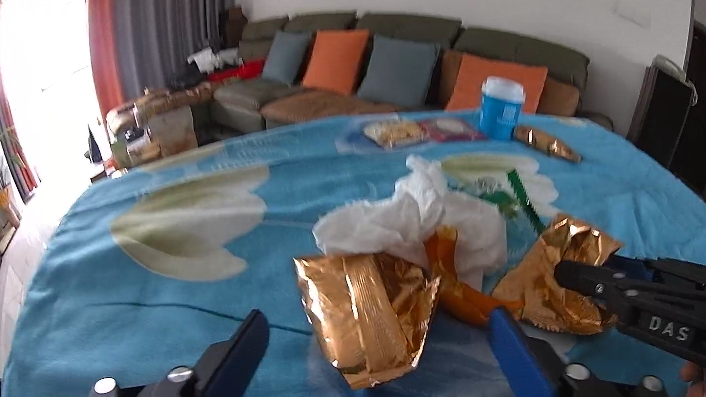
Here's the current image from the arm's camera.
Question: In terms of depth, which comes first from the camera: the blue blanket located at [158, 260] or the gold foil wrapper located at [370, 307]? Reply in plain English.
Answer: The gold foil wrapper, it seems.

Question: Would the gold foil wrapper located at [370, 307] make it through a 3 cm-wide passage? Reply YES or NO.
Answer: NO

